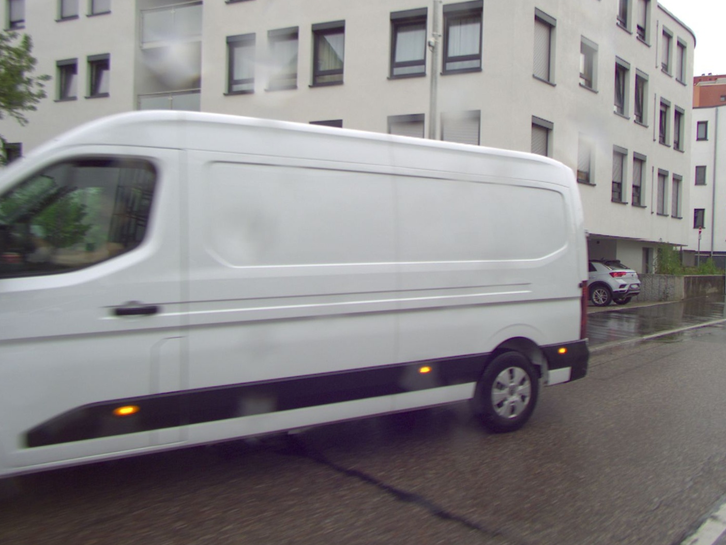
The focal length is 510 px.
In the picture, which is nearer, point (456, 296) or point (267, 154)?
point (267, 154)

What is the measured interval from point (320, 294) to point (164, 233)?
3.59 ft

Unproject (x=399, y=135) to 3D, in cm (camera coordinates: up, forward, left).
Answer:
(105, 406, -29)

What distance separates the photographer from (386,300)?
3.89 m

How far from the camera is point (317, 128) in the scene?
12.2ft

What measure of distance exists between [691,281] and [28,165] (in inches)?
814

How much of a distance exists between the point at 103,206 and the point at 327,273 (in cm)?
147

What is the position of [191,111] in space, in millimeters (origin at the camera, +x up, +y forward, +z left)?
(1014, 3372, 1124)

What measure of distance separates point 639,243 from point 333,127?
20.2 metres

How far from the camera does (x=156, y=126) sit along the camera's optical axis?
10.7ft

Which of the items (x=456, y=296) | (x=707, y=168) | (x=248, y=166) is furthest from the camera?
(x=707, y=168)

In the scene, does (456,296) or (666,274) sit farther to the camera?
(666,274)

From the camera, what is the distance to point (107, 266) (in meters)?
3.09

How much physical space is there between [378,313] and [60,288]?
2064mm

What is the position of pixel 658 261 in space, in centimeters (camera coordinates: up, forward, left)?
(40, 1989, -1163)

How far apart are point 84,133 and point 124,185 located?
0.36 m

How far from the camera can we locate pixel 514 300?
14.7 ft

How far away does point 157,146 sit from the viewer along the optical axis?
10.7 ft

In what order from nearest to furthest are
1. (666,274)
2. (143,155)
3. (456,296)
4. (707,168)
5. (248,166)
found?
(143,155) → (248,166) → (456,296) → (666,274) → (707,168)

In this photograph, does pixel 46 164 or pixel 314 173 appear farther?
pixel 314 173

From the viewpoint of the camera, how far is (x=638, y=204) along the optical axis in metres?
17.6

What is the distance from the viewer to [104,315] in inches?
121

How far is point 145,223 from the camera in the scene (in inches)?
124
